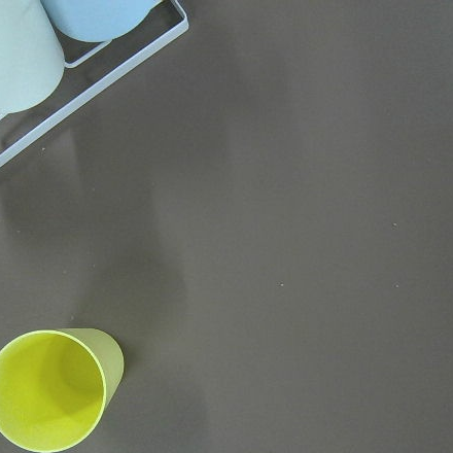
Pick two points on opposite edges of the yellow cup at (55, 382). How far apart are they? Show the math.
Real span ≈ 8.6 cm
Endpoints: (55, 330), (55, 452)
Span in the image = 452 − 330 = 122 px
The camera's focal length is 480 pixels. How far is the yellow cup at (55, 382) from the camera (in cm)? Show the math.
Depth = focal length × real span ÷ span in the image = 480 × 8.6 ÷ 122 = 33.8 cm
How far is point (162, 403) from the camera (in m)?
0.374
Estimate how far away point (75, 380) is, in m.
0.370
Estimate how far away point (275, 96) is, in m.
0.381
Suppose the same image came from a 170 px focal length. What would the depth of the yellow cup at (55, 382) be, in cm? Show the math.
Depth = focal length × real span ÷ span in the image = 170 × 8.6 ÷ 122 = 12.0 cm
